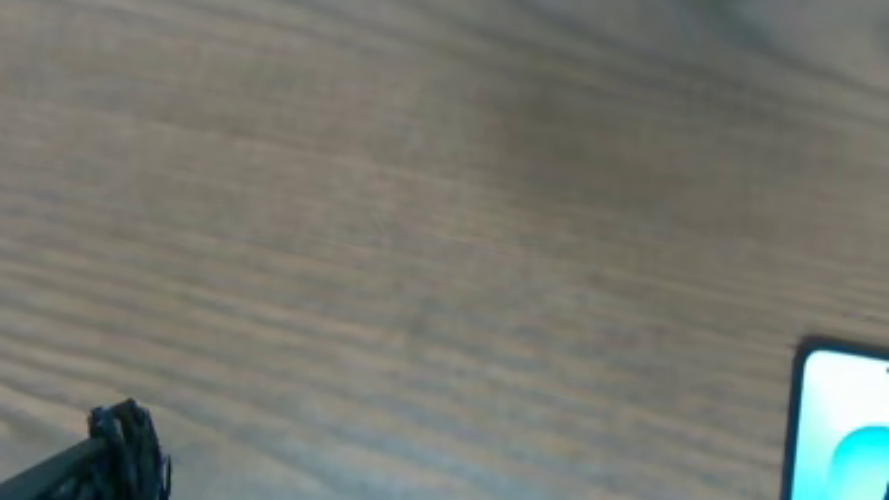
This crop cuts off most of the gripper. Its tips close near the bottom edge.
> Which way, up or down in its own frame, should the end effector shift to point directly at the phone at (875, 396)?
down
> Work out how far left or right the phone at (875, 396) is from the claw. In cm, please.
15 centimeters to the right
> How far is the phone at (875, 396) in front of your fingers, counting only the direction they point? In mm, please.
182 millimeters
